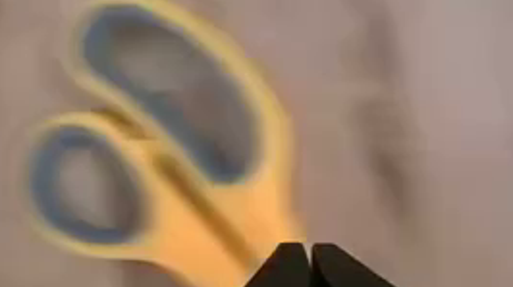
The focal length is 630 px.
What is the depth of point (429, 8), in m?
0.151
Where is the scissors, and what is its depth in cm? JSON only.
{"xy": [209, 218], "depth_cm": 16.5}
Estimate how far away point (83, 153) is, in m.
0.184
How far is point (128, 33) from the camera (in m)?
0.179
